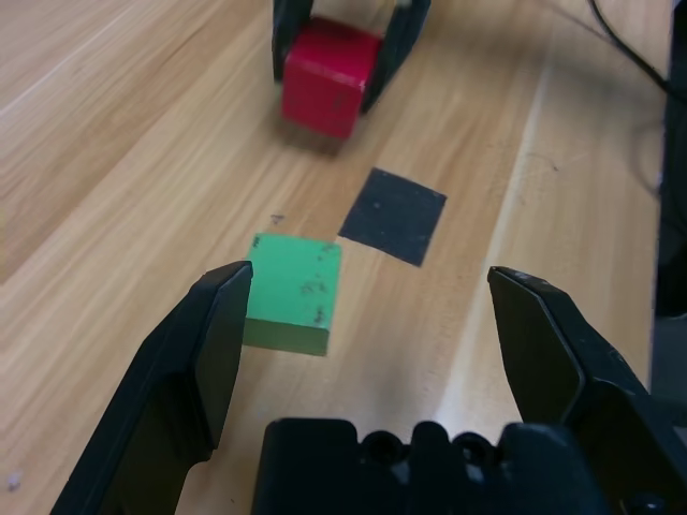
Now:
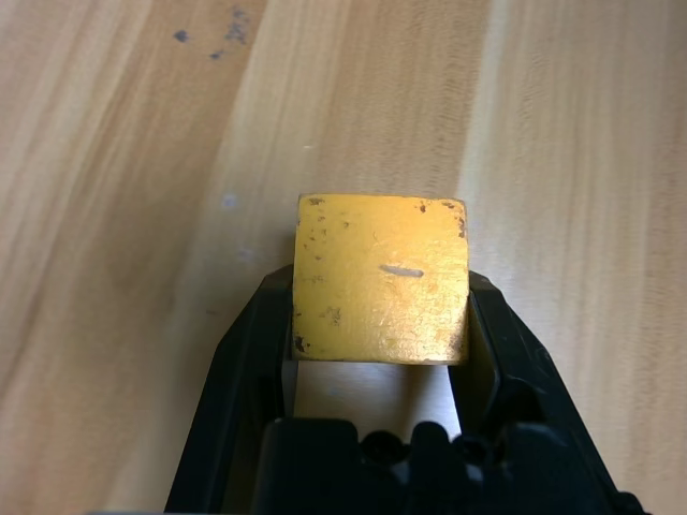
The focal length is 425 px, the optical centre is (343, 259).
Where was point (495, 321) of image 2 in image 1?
on the gripper
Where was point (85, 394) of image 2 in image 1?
out of view
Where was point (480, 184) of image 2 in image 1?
hidden
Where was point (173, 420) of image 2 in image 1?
out of view
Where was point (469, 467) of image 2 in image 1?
on the gripper
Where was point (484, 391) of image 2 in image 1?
on the gripper
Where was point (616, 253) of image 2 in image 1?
out of view
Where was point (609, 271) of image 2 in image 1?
out of view
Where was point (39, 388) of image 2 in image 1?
out of view
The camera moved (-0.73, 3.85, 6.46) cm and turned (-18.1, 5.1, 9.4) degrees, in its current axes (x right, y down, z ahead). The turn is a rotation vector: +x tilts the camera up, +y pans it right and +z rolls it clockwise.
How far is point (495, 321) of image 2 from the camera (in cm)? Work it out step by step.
Match in image 1: it moves with the camera, so can't triangulate
Depth: about 8.8 cm
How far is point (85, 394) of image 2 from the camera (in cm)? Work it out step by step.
Match in image 1: out of view, so can't triangulate
Depth: about 11.2 cm
